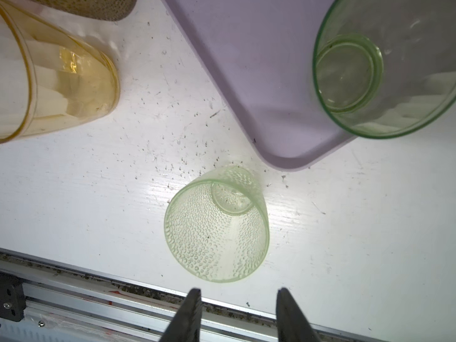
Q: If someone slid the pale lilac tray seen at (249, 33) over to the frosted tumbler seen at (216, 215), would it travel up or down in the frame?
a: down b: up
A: a
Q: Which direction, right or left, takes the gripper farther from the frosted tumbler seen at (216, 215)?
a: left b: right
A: b
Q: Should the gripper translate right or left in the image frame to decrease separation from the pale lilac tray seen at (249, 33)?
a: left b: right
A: b
